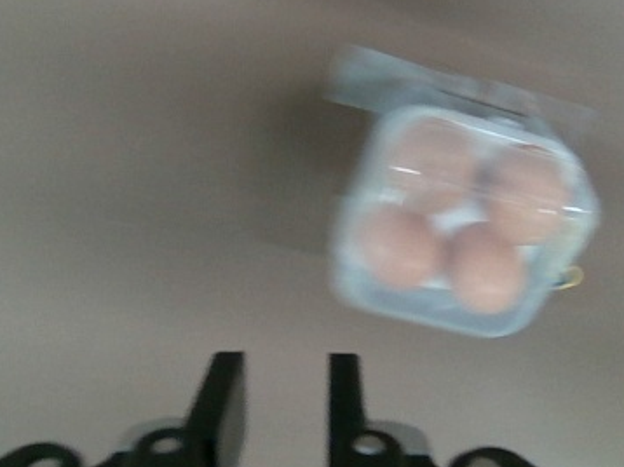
Is the separation between the brown egg at (487, 265) and the tool tip below 40 centimeters? Yes or no?
=> Yes
